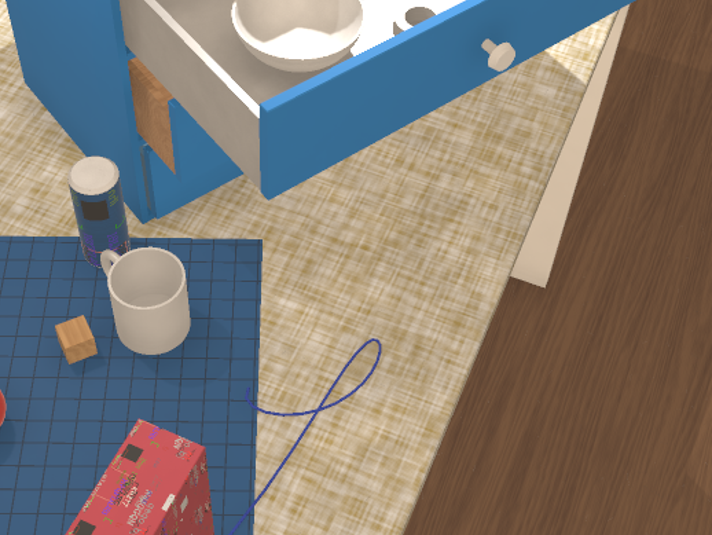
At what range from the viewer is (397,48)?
1.036 m

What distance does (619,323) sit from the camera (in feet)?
7.109

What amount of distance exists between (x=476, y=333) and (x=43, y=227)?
0.505 metres

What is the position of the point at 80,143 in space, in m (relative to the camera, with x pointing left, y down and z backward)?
(0.329, -0.148, -1.428)

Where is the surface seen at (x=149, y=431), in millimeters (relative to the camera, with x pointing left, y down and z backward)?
(166, 132, -967)

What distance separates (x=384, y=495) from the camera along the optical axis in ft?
3.898

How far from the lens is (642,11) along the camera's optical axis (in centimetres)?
267.7

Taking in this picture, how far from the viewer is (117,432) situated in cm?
121.4

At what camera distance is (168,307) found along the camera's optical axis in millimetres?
1216

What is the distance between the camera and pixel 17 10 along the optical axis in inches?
54.17

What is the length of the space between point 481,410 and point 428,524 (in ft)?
0.761

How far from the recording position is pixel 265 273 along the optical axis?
4.408ft

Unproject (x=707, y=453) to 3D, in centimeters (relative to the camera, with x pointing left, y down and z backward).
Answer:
(-58.3, 30.8, -201.9)

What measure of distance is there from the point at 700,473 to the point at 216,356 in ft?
3.420

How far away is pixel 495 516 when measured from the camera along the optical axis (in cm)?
193.0
